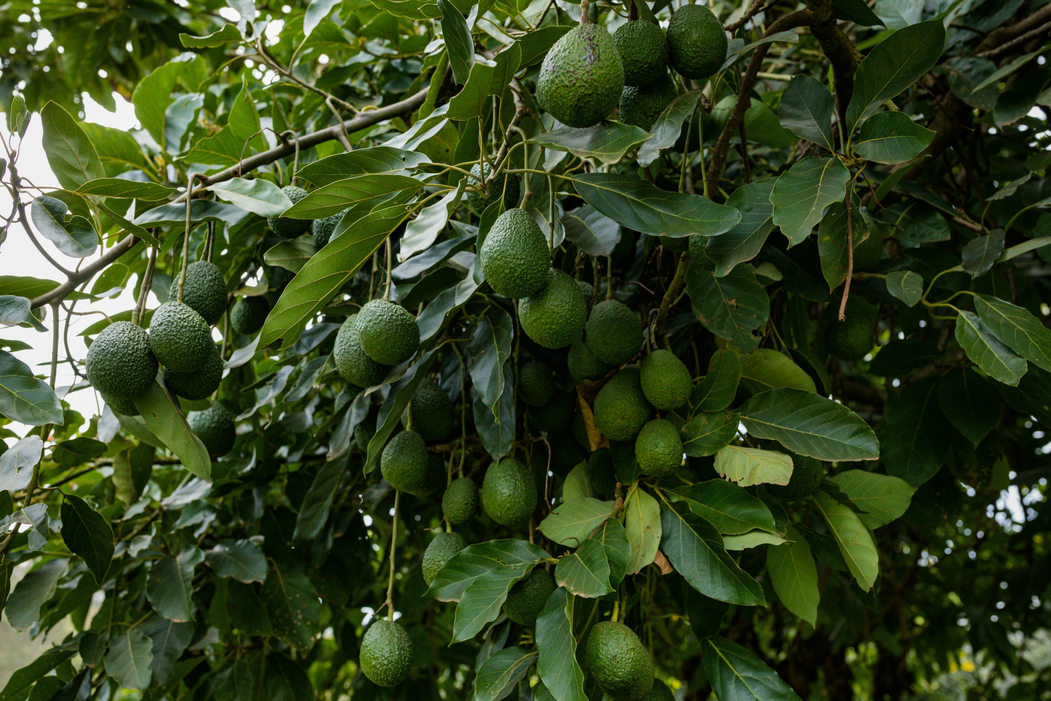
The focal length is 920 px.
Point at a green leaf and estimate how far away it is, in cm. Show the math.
Location: (653, 206)
Edge pixels: (575, 185), (733, 227)
Apparent span = sqrt((733 - 575)^2 + (227 - 185)^2) = 163 px
True span ≈ 16.0 cm
Distance from the camera = focal length * true span / apparent span = 920 * 16.0 / 163 = 90.3 cm
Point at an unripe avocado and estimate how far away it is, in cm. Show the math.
Location: (581, 77)
Edge pixels: (566, 125), (597, 24)
Apparent span = sqrt((597 - 566)^2 + (125 - 24)^2) = 106 px
True span ≈ 9.3 cm
Distance from the camera = focal length * true span / apparent span = 920 * 9.3 / 106 = 80.7 cm
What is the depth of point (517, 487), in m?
1.014
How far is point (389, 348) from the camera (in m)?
0.962
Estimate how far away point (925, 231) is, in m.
1.248
